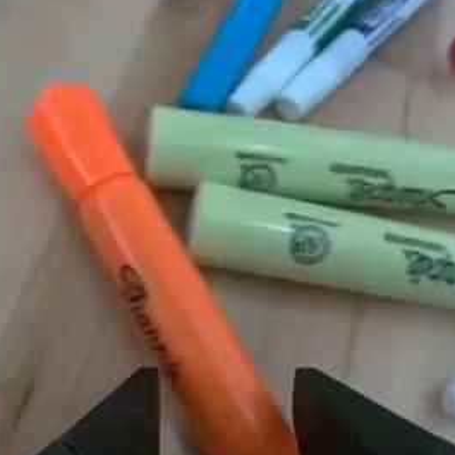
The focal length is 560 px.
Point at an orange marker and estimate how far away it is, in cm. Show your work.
Position in the image: (234, 414)
Edge pixels: (159, 361), (227, 324)
Size in pixels = sqrt((227 - 159)^2 + (361 - 324)^2) = 77 px
Real size ≈ 1.5 cm
Distance from the camera = focal length * real size / size in pixels = 560 * 1.5 / 77 = 10.9 cm
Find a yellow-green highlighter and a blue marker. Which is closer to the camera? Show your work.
Yellow-green highlighter: at (261, 234), depth ≈ 11.8 cm
Blue marker: at (224, 66), depth ≈ 14.0 cm
Compare the depths: 11.8 < 14.0
Closer: yellow-green highlighter
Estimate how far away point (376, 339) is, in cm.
13.2
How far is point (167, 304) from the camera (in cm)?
11.0
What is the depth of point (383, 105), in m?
0.154
